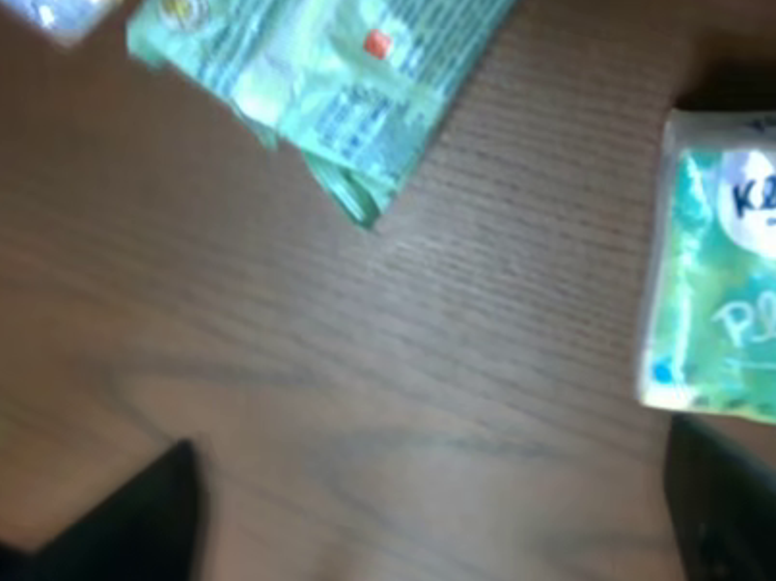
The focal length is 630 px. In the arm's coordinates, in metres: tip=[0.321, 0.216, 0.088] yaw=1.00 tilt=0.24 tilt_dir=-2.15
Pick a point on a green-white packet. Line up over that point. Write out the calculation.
Green-white packet: at (323, 10)
Going straight down, the gripper lands at: (502, 233)
Error right in the image ≈ -0.036 m
Error up in the image ≈ 0.062 m
Image right, in the arm's axes = (cos(yaw), sin(yaw)) = (cos(1.00), sin(1.00)) = (0.540, 0.841)
Image up, in the arm's axes = (-sin(yaw), cos(yaw)) = (-0.841, 0.540)
Move = error right × image right + error up × image up = -0.036 × (0.540, 0.841) + 0.062 × (-0.841, 0.540) = (-0.072, 0.003) m
New position = tip + move = (0.321, 0.216) + (-0.072, 0.003) = (0.249, 0.219) m
Distance to move = √((-0.072)² + 0.003²) = 0.072 m
Lined up already (within 0.02 m)? 0.072 ≥ 0.02, so no
